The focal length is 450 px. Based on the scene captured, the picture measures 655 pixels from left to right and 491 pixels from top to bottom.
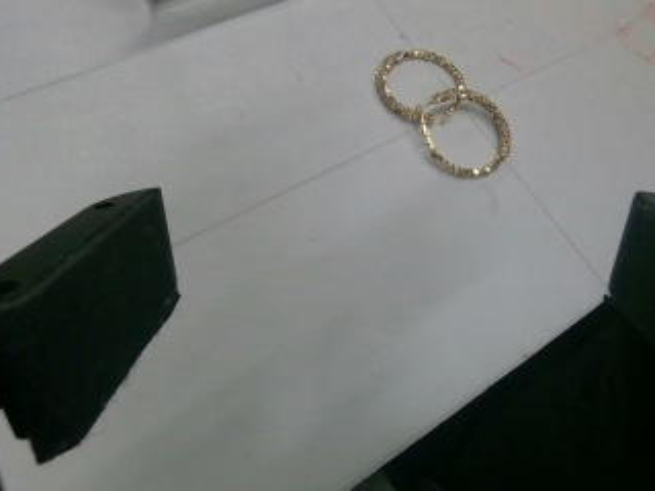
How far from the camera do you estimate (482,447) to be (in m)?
0.15

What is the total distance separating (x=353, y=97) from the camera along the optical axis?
8.10 inches

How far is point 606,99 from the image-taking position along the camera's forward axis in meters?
0.22

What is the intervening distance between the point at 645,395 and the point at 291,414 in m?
0.14

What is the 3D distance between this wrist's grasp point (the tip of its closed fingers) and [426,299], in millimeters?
75

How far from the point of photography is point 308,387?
0.16m

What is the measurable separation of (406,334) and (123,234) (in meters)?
0.12

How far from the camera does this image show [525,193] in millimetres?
193

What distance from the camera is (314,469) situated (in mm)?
147

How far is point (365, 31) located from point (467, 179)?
9.3 centimetres

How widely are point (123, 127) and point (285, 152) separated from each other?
67mm

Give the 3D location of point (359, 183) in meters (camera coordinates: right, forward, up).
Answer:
(0.014, 0.189, 0.027)

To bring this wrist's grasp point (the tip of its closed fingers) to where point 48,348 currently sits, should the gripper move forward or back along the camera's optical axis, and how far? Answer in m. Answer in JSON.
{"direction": "back", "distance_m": 0.045}

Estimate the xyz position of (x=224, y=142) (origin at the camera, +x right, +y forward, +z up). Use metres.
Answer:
(-0.043, 0.192, 0.044)

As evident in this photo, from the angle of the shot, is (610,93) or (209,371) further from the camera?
(610,93)

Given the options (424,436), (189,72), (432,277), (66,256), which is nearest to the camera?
(66,256)

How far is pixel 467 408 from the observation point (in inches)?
6.22

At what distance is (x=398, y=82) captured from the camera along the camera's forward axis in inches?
8.29

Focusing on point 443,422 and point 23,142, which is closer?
point 443,422

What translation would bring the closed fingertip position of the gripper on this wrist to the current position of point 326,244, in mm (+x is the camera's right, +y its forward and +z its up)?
(-13, 71, -4)

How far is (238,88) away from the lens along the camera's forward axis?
0.667 ft

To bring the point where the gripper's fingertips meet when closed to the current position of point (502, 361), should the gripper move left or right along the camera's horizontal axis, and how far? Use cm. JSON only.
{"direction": "right", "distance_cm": 5.4}

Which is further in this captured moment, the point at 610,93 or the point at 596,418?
the point at 610,93

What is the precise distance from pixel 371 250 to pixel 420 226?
0.079 feet

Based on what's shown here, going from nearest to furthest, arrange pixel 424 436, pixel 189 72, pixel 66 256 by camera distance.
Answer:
pixel 66 256 < pixel 424 436 < pixel 189 72

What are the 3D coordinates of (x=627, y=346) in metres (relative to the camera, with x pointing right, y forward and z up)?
(0.122, 0.170, -0.041)
